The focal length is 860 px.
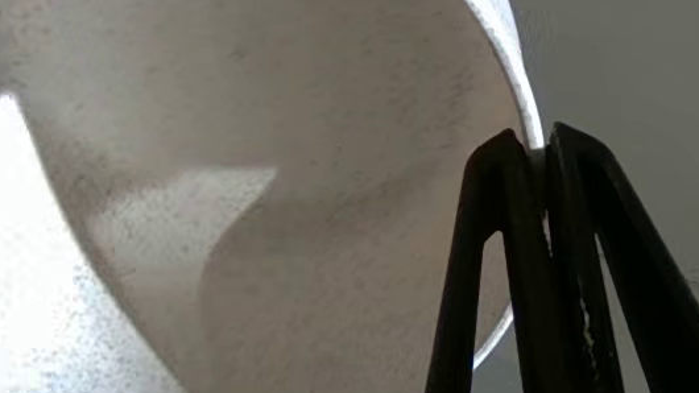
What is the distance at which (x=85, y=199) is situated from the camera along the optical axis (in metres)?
0.18

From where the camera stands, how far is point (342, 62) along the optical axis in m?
0.17

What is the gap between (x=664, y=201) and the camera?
0.28 m

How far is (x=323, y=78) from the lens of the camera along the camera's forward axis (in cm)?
17.2

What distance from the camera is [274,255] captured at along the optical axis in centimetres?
18.1

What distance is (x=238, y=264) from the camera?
0.595 feet

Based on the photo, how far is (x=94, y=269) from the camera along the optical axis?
18.0 cm

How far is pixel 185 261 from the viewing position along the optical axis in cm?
18.2
